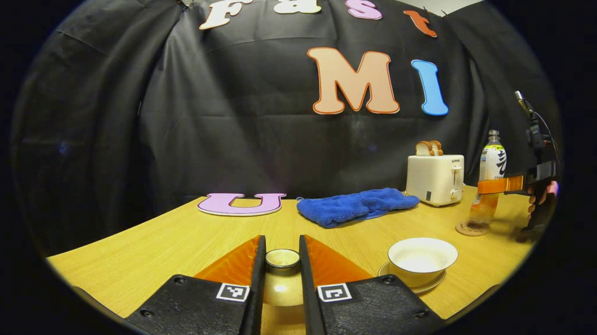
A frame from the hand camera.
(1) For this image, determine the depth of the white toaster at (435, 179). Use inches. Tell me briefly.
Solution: Its depth is about 18.8 in.
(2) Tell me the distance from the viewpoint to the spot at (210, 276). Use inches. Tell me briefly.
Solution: The depth is 3.2 in.
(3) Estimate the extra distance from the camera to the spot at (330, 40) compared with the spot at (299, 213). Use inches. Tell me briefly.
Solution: Around 8.0 in, I think.
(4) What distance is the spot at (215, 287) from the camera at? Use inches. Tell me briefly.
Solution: About 2.6 in from the camera.
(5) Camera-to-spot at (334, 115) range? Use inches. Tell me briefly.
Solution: Around 31.4 in.
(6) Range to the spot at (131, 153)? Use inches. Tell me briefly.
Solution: Roughly 26.2 in.
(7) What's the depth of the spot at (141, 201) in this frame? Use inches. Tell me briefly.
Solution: I'd estimate 28.2 in.
